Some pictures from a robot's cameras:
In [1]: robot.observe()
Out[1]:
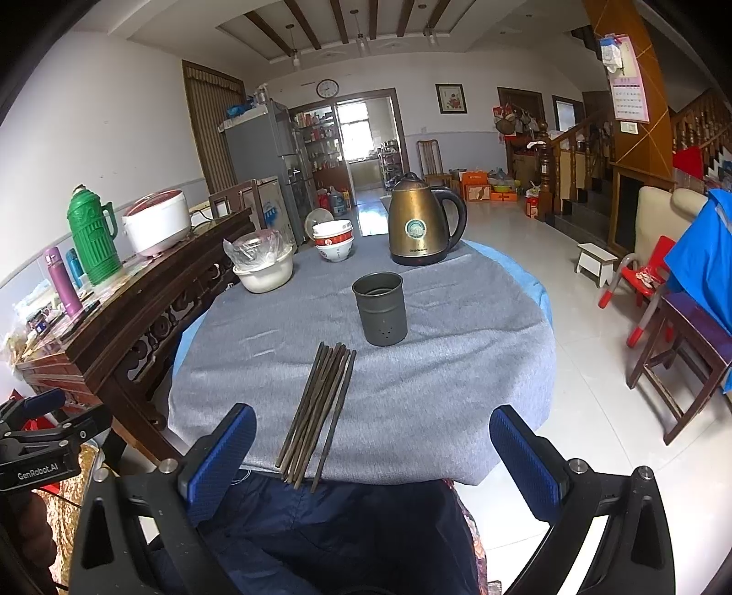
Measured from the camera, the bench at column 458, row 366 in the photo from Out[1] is 397 mm away.
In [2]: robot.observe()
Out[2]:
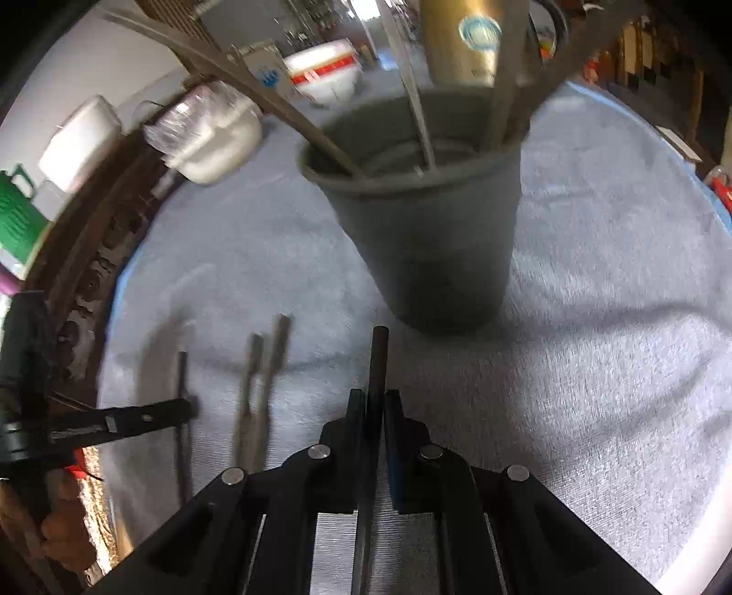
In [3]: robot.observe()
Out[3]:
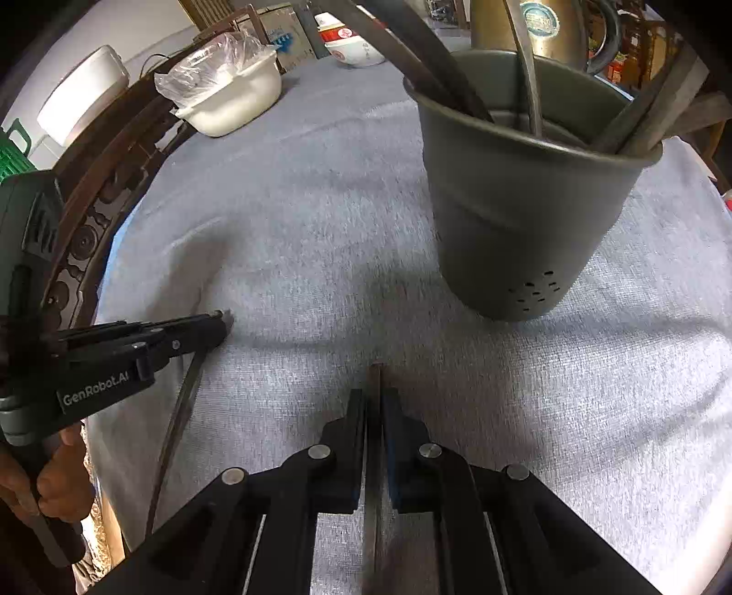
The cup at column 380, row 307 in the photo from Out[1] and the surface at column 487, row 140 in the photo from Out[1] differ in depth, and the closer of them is the cup at column 380, row 307 in the photo from Out[1].
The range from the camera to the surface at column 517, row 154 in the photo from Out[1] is 3800 mm.
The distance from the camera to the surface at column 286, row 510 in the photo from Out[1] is 271 mm.
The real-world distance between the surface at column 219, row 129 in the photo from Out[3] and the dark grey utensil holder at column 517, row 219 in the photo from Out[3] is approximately 441 mm.
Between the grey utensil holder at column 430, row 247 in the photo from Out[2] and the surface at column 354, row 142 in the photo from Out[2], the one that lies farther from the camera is the surface at column 354, row 142 in the photo from Out[2].
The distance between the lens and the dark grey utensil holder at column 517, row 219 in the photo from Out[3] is 64 mm.
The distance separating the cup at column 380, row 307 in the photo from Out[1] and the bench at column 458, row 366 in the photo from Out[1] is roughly 147 mm.
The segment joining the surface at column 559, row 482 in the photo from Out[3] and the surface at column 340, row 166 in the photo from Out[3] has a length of 252 mm.
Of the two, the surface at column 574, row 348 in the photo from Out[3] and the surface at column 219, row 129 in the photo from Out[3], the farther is the surface at column 219, row 129 in the photo from Out[3].
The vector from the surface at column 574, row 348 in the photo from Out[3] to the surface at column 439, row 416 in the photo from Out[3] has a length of 74 mm.
